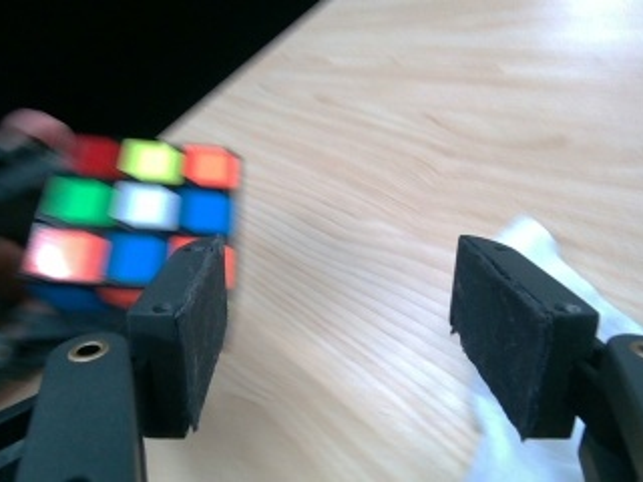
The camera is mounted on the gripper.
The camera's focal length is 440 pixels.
Need the farther of the blurred cube at (135, 227) and the spot at pixel (256, 360) from the camera.
Answer: The spot at pixel (256, 360)
What's the camera depth reading for the spot at pixel (254, 107)?
Answer: About 43.5 centimeters
Give me the depth of the spot at pixel (314, 101).
Answer: About 39.3 centimeters
How much further from the lens than the spot at pixel (533, 280) is the spot at pixel (437, 354)?
Answer: About 11.3 centimeters
